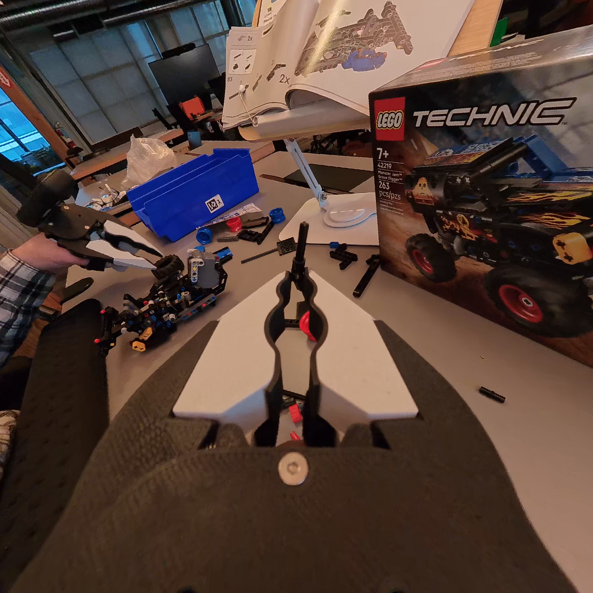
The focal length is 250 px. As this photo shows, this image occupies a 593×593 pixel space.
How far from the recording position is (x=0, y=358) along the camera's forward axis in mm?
421

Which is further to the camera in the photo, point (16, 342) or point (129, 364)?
point (16, 342)

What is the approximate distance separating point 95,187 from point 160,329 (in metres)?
1.512

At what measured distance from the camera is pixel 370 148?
2.193m

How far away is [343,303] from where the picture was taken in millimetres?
104

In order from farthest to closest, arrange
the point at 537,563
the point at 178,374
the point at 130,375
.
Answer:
the point at 130,375
the point at 178,374
the point at 537,563

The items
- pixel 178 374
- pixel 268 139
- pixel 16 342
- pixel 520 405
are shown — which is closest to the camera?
pixel 178 374

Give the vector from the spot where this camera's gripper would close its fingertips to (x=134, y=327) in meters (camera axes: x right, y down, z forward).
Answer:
(-0.215, 0.056, 0.177)

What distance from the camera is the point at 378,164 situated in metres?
0.237

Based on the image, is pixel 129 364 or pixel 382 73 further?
pixel 129 364

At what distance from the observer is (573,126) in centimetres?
12.8

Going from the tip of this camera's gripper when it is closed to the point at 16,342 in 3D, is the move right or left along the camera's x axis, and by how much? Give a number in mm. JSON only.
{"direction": "left", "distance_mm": 492}

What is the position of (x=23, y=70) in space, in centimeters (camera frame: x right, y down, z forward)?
(-486.2, -403.1, 443.3)

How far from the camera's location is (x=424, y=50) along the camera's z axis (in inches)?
9.21

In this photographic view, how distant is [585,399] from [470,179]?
178mm

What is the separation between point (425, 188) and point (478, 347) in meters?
0.150

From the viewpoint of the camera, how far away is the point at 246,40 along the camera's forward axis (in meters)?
0.387

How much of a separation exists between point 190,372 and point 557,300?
0.807 ft

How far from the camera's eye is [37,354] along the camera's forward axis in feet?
1.255

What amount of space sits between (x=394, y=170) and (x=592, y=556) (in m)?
0.278

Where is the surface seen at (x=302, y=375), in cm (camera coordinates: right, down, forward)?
(0.6, 8.1, 25.5)

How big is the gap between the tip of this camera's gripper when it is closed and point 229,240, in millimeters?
400

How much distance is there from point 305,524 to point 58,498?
11.78 inches

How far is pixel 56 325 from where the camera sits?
0.434 m

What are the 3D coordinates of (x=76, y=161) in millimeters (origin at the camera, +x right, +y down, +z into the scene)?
(-1849, -1129, 2088)

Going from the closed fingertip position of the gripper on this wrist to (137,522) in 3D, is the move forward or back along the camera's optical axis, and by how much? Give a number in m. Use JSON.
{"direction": "back", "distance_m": 0.110}

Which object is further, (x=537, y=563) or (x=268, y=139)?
(x=268, y=139)
